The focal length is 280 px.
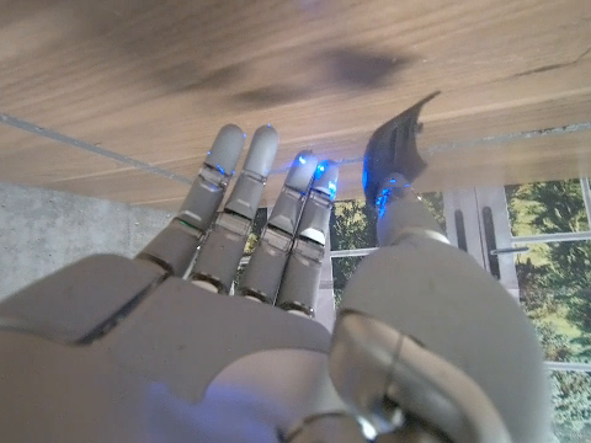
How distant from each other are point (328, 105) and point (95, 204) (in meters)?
0.488

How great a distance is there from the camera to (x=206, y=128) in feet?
0.801

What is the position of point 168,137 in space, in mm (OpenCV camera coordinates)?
(-119, -72, 259)

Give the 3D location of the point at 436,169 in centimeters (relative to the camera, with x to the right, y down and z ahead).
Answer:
(19.5, -6.6, 38.4)

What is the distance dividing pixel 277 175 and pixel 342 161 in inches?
3.75

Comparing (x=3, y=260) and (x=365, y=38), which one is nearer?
(x=365, y=38)

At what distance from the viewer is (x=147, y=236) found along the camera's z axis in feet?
1.991

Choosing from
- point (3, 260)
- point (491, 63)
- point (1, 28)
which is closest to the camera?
point (1, 28)

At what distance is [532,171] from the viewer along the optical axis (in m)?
0.411

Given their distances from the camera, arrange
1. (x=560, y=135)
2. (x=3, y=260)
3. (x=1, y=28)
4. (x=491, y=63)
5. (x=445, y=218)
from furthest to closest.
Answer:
(x=445, y=218) > (x=3, y=260) > (x=560, y=135) > (x=491, y=63) > (x=1, y=28)

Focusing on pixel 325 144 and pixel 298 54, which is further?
pixel 325 144

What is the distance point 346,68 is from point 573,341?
22.58 inches

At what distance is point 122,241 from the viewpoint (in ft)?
1.804

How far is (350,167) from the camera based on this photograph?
365 mm

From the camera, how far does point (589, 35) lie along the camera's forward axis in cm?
15.1

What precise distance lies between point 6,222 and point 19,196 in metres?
0.038

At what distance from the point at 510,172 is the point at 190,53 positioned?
0.459 m

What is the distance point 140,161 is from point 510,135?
1.308ft

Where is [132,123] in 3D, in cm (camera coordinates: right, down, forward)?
(-13.7, -7.5, 23.3)

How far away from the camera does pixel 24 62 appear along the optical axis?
6.25 inches

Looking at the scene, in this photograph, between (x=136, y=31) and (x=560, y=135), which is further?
(x=560, y=135)

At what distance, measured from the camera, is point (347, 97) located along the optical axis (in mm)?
204

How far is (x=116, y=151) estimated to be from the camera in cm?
29.2
